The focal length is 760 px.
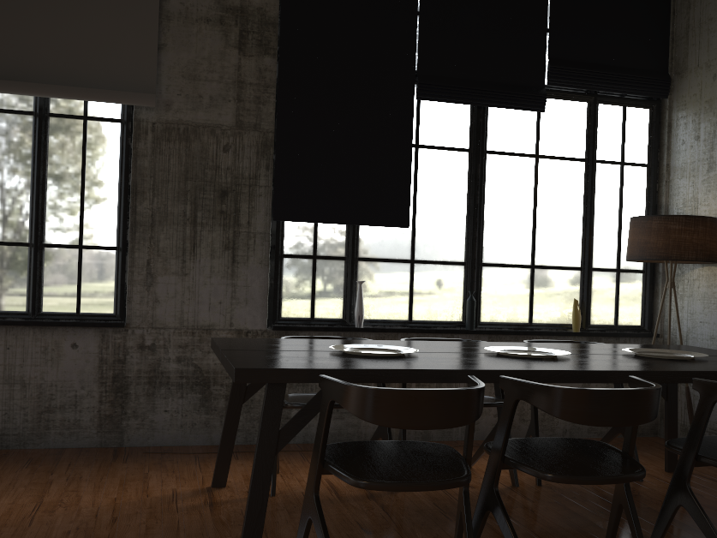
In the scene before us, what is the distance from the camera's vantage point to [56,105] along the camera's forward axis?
6058mm

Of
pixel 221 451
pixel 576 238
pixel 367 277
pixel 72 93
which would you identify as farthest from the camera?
pixel 576 238

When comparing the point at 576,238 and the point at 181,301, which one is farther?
the point at 576,238

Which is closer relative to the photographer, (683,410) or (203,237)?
(203,237)

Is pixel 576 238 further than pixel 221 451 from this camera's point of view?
Yes

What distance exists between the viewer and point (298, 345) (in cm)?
473

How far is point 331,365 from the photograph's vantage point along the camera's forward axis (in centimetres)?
377

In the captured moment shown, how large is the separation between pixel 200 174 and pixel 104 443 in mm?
2298

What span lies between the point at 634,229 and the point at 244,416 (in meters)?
3.71

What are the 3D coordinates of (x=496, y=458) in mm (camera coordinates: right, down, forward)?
(675, 929, 3705)

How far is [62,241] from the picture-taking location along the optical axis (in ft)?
19.9

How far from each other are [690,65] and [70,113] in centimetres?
556

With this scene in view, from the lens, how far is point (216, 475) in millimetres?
5042

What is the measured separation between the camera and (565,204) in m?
7.21

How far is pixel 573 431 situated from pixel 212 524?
4009 mm

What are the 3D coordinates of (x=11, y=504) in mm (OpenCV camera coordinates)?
(-2082, 1412, 4537)

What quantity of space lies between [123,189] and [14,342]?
146 cm

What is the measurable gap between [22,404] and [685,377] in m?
4.76

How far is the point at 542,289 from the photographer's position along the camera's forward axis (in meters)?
7.15

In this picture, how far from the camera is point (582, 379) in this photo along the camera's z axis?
397 centimetres

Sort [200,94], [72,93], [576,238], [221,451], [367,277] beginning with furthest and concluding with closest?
[576,238] → [367,277] → [200,94] → [72,93] → [221,451]

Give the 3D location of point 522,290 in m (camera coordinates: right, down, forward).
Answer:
(1.54, 0.20, 7.10)

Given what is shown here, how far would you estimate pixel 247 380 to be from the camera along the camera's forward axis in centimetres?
353
